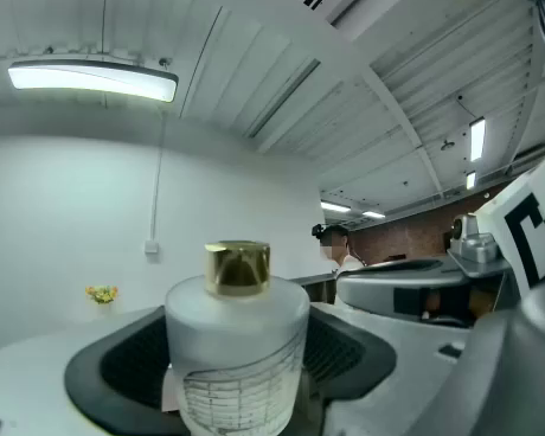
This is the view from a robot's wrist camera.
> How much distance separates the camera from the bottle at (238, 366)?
Around 7.1 centimeters
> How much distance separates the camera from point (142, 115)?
Around 122.6 centimeters
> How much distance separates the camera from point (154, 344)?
Around 7.2 centimeters
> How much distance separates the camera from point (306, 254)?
Around 204.0 centimeters
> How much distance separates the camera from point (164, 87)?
Around 82.1 centimeters
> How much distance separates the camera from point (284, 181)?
Around 212.5 centimeters
